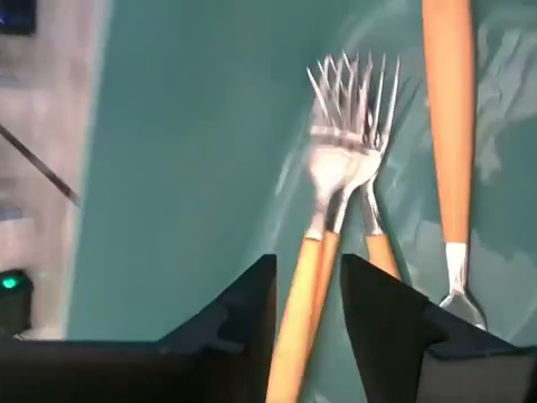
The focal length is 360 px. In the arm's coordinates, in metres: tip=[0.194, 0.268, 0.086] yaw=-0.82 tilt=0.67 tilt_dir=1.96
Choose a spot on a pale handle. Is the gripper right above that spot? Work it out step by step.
Pale handle: pixel (445, 101)
Spot straight below the gripper: (405, 223)
Error right in the picture ≈ 0.018 m
Error up in the picture ≈ 0.059 m
Picture right, in the arm's axes = (cos(yaw), sin(yaw)) = (cos(-0.82), sin(-0.82)) = (0.682, -0.731)
Picture up, in the arm's axes = (-sin(yaw), cos(yaw)) = (0.731, 0.682)
Move = error right × picture right + error up × picture up = 0.018 × (0.682, -0.731) + 0.059 × (0.731, 0.682) = (0.055, 0.027) m
Goal = tip + move = (0.194, 0.268) + (0.055, 0.027) = (0.249, 0.295) m
Distance to move = √(0.055² + 0.027²) = 0.061 m
Lined up (within 0.02 m)? 0.061 ≥ 0.02, so no
